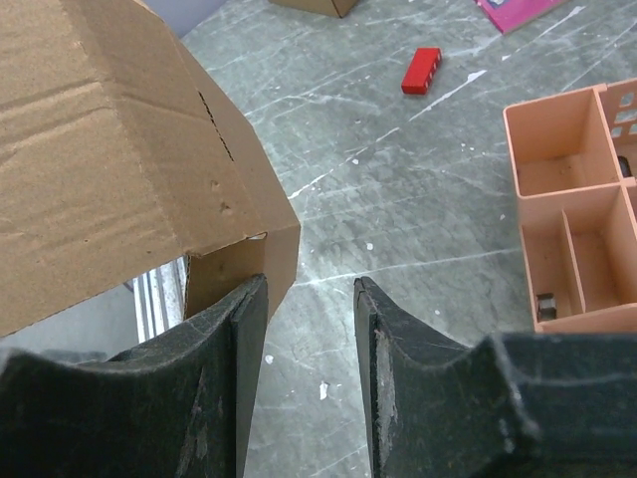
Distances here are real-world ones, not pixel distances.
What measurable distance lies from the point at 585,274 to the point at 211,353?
12.82 inches

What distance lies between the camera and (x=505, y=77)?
0.422 m

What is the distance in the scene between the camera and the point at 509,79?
1.375 feet

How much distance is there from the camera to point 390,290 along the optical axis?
1.265ft

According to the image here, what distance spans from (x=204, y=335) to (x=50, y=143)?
7.3 cm

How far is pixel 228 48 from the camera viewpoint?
68.1cm

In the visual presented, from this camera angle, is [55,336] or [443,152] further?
[55,336]

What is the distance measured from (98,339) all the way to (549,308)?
55.6cm

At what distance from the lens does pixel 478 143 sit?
405 mm

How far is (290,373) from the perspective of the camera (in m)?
0.396

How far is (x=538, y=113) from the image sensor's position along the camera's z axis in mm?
311

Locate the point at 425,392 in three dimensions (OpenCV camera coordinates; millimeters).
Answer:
(16, 25, 62)

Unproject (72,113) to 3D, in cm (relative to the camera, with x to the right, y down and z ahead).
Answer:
(-7.1, -3.4, 10.8)

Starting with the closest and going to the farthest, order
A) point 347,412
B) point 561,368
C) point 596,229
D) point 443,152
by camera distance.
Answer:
point 561,368 → point 596,229 → point 347,412 → point 443,152

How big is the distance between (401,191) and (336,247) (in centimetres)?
9.2

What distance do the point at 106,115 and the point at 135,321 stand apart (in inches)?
18.79

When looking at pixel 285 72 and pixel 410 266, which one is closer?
pixel 410 266

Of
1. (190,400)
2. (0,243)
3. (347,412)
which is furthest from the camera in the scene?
(347,412)

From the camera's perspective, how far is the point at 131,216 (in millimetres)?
111

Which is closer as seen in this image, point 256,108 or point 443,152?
point 443,152

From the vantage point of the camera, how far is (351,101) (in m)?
0.505

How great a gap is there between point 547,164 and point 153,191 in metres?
0.364

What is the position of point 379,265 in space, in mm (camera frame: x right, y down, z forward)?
(55, 30, 401)
